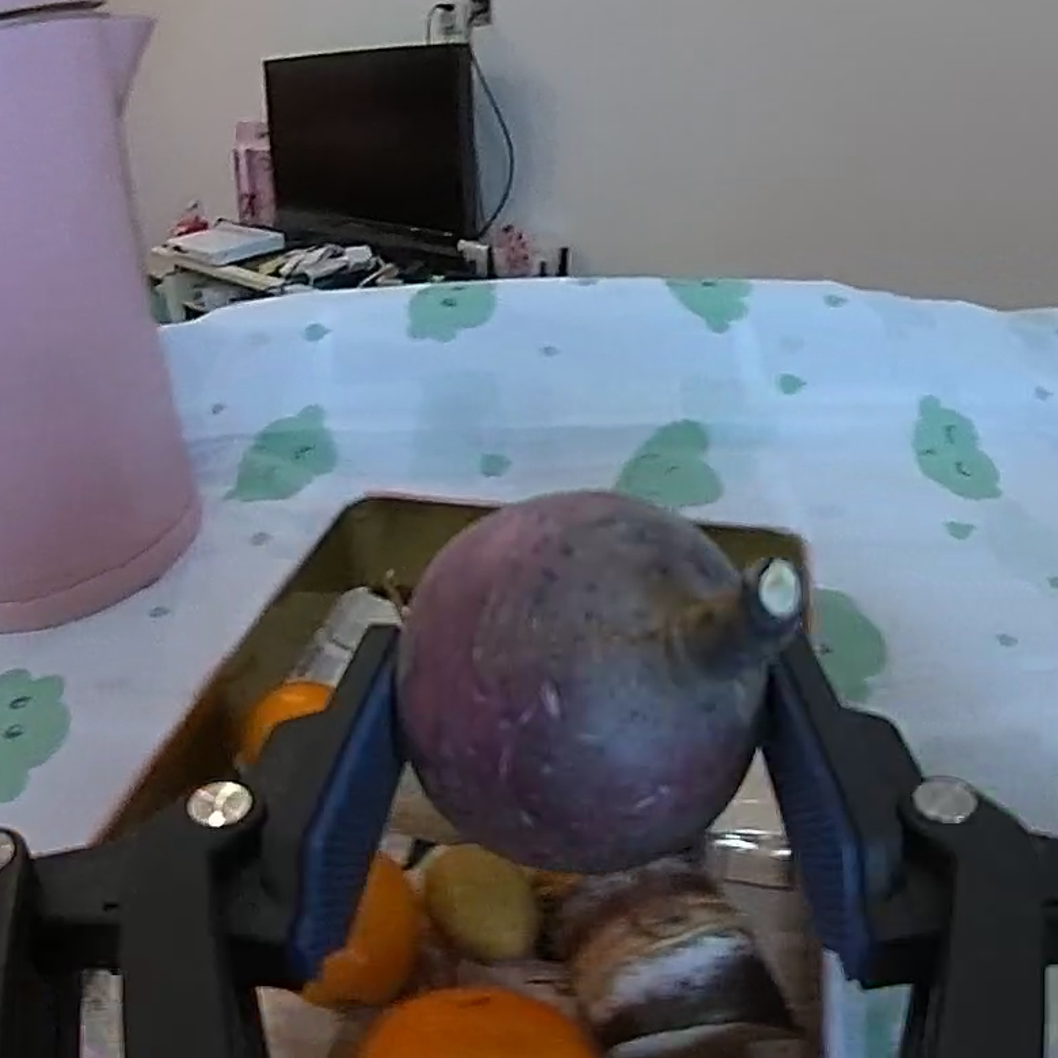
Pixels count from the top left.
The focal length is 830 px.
If the purple round fruit near (579,670) were slid to the cloth near (948,438), which way would it move in the image, down or up?
Up

From this view, does the purple round fruit near (579,670) appear narrower than 0.021 m?
No

Which way across the photo must the purple round fruit near (579,670) be dragged so that it reaches the cloth near (948,438)? Answer right or left.
Right

